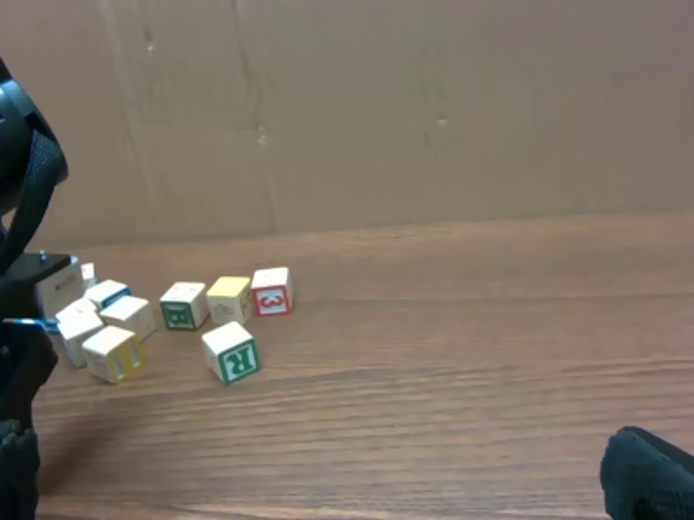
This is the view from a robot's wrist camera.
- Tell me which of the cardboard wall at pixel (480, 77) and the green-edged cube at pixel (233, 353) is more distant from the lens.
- The cardboard wall is further.
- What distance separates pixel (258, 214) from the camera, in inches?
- The camera is 25.1in from pixel (258, 214).
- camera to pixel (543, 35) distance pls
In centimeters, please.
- Roughly 52.2cm.
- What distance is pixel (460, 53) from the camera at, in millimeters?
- About 537mm.
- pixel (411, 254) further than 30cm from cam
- Yes.
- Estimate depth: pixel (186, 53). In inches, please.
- About 22.3in.
